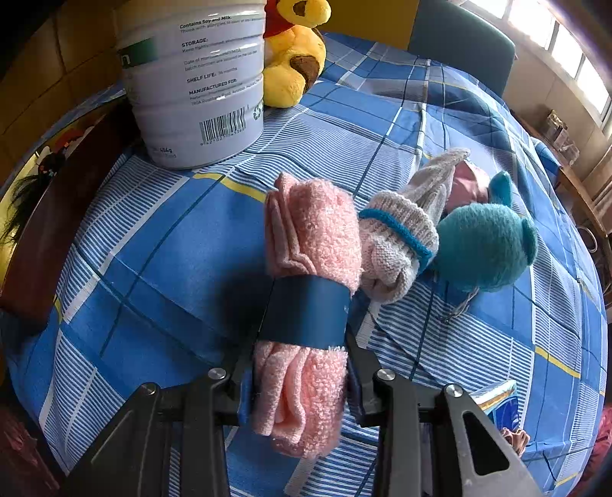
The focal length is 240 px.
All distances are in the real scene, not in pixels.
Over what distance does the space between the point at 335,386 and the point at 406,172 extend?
194 millimetres

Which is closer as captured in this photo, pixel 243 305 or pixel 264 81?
pixel 243 305

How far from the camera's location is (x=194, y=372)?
104mm

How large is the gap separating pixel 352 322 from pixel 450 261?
72mm

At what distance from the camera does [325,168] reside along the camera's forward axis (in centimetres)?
18.3

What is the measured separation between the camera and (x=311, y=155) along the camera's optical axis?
0.189 m

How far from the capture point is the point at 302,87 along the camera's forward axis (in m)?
0.195

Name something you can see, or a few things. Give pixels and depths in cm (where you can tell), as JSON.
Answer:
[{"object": "blue checked tablecloth", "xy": [160, 244], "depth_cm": 13.6}, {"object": "knit sock", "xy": [397, 237], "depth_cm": 11.2}, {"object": "teal plush toy", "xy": [486, 249], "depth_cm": 10.2}, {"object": "pink towel roll", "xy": [310, 306], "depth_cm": 8.4}, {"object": "white tin", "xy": [191, 84], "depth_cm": 10.9}, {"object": "yellow plush toy", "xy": [294, 57]}]

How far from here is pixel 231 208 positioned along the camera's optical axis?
155mm

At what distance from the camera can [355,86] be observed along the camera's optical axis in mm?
364

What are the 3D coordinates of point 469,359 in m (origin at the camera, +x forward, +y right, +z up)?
(0.120, 0.115, -0.063)

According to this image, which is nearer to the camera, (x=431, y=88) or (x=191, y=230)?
(x=191, y=230)

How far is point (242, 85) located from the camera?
0.134 m

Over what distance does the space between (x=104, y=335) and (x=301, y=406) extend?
0.127 m

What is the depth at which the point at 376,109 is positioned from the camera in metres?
0.253

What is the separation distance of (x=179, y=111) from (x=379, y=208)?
15.3cm

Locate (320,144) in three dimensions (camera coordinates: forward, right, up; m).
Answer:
(0.198, 0.018, 0.114)

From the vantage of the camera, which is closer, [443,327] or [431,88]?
[443,327]
